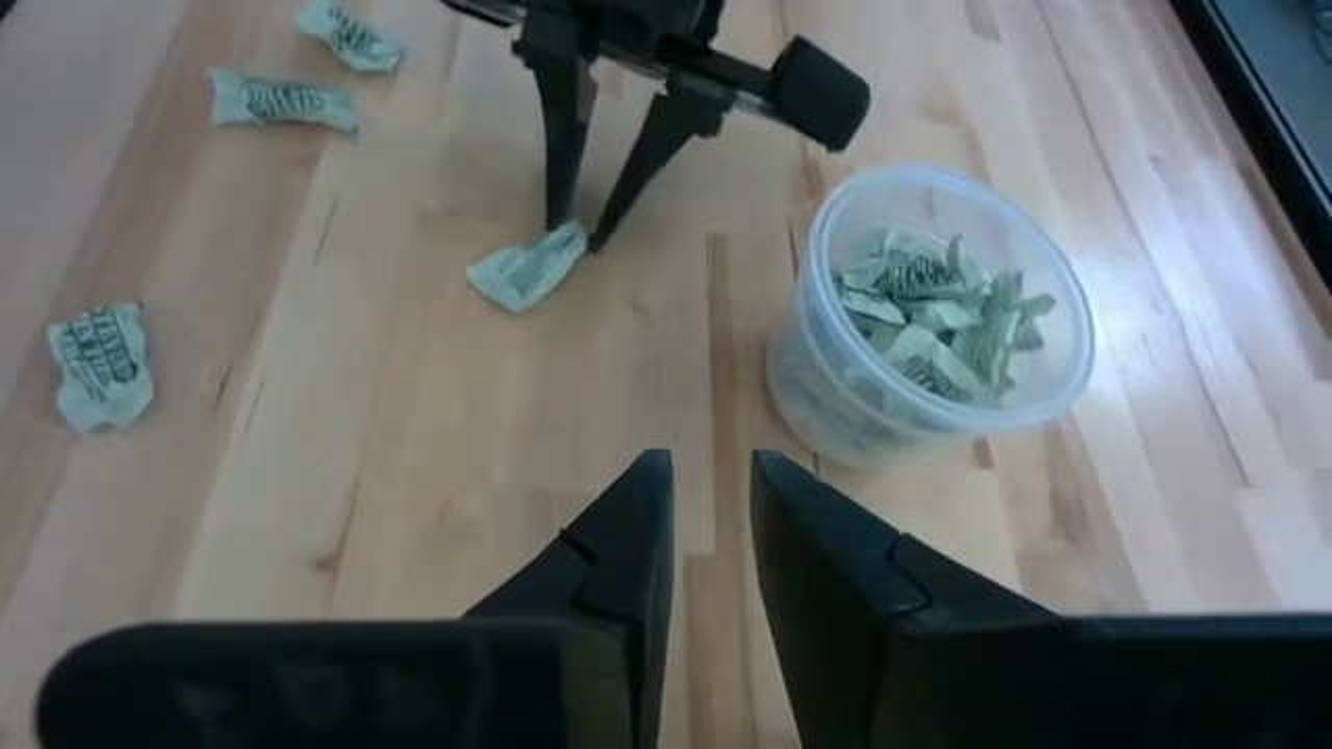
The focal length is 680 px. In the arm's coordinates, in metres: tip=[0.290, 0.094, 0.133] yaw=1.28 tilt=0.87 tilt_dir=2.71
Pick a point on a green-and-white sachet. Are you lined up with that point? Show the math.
Green-and-white sachet: pixel (252, 100)
Spot straight below the gripper: (626, 623)
Offset right in the image: about -0.173 m
Offset up in the image: about 0.208 m
Image right, in the arm's axes = (cos(yaw), sin(yaw)) = (cos(1.28), sin(1.28)) = (0.287, 0.958)
Image up, in the arm's axes = (-sin(yaw), cos(yaw)) = (-0.958, 0.287)
Move = offset right * image right + offset up * image up = -0.173 * (0.287, 0.958) + 0.208 * (-0.958, 0.287) = (-0.249, -0.106) m
Goal = tip + move = (0.290, 0.094) + (-0.249, -0.106) = (0.041, -0.012) m
Distance to move = sqrt((-0.249)^2 + (-0.106)^2) = 0.271 m
Lined up (within 0.02 m)? 0.271 >= 0.02, so no
